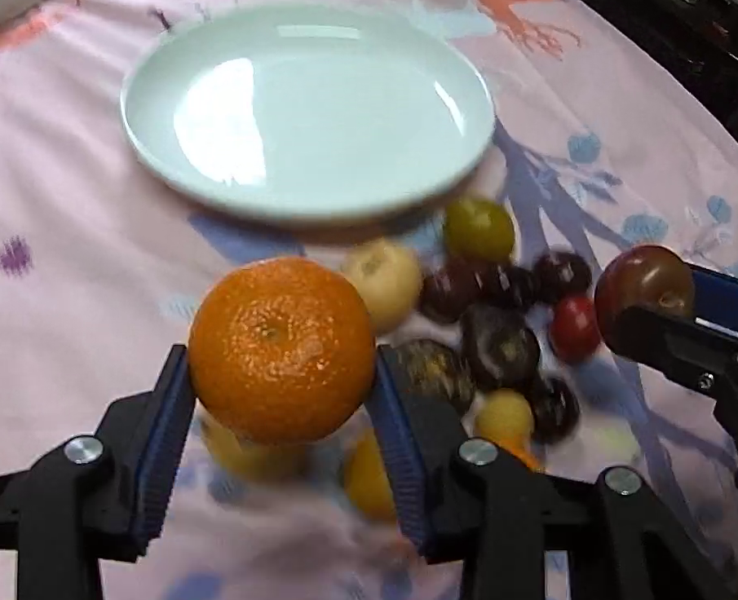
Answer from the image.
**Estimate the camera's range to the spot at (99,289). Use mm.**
238 mm

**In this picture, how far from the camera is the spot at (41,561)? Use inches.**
2 in

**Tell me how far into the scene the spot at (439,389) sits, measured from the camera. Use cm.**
21 cm

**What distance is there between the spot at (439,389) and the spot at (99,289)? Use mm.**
178 mm

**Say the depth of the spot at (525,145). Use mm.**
347 mm

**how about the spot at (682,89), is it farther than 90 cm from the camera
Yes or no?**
no

